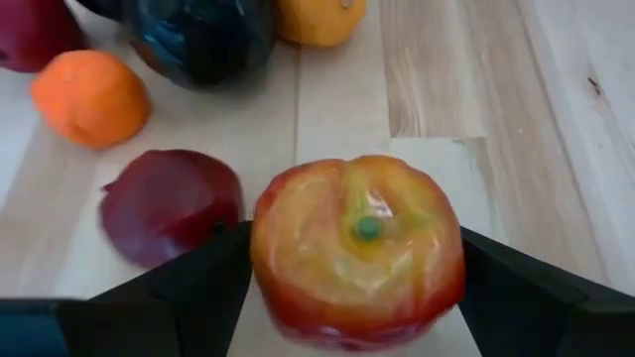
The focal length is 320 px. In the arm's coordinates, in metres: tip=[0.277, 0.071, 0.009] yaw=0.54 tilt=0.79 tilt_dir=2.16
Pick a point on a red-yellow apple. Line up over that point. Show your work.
Red-yellow apple: at (358, 251)
Where the gripper would land: (349, 234)
Error right in the image ≈ 0.000 m
Error up in the image ≈ -0.014 m
Image right, in the arm's axes = (cos(yaw), sin(yaw)) = (cos(0.54), sin(0.54)) = (0.858, 0.514)
Image up, in the arm's axes = (-sin(yaw), cos(yaw)) = (-0.514, 0.858)
Move = error right × image right + error up × image up = 0.000 × (0.858, 0.514) + (-0.014) × (-0.514, 0.858) = (0.007, -0.012) m
Target = tip + move = (0.277, 0.071) + (0.007, -0.012) = (0.284, 0.059) m
Length of the move = √(0.007² + (-0.012)²) = 0.014 m
Lined up before moving (within 0.02 m)? 0.014 < 0.02, so yes
